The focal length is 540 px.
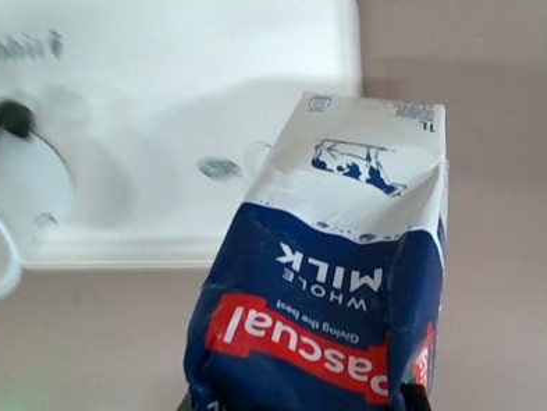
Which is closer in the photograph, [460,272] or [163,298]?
[460,272]

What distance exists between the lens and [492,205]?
1.225 feet

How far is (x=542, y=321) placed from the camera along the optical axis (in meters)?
0.425

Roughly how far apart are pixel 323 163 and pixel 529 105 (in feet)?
0.664

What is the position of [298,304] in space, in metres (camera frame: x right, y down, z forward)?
(0.007, 0.026, 0.143)

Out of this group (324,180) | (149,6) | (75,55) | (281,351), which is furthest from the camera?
(75,55)

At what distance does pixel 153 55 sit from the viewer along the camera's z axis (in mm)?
349

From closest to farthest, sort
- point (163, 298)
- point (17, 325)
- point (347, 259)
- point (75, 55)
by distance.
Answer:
point (347, 259), point (75, 55), point (163, 298), point (17, 325)

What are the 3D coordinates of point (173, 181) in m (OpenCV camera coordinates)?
(-0.071, -0.017, 0.400)

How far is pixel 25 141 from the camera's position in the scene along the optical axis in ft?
1.230

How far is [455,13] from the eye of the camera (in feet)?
1.011

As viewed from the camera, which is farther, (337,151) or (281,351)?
(337,151)

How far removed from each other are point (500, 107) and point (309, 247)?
233mm

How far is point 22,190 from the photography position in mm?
354

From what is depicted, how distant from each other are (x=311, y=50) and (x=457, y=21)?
8.9cm

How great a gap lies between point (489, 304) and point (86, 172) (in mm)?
327

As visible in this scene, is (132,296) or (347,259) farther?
(132,296)

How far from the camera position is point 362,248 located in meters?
0.163

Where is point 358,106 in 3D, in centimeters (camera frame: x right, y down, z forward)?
(3.9, -4.5, 24.5)

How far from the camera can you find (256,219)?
16.8 centimetres

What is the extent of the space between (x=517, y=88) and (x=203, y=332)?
276 mm

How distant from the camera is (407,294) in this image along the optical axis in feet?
0.476
